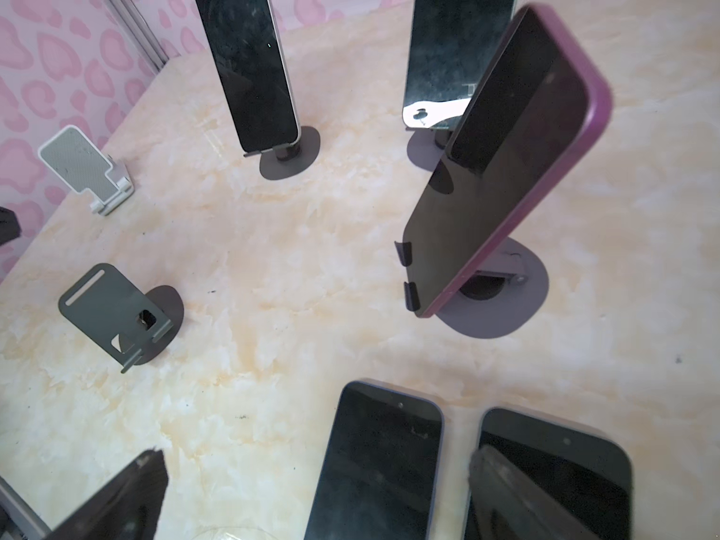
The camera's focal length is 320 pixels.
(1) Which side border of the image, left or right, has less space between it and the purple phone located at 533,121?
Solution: Right
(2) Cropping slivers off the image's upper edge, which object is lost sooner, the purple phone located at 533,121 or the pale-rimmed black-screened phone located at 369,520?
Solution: The purple phone
